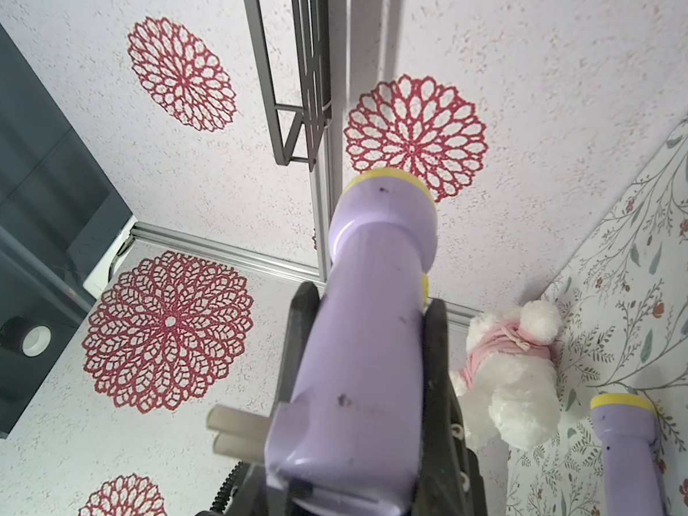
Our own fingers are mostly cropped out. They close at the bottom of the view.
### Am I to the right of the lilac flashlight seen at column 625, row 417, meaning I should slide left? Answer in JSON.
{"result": false}

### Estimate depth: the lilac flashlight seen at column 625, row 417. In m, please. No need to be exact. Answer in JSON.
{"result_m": 0.33}

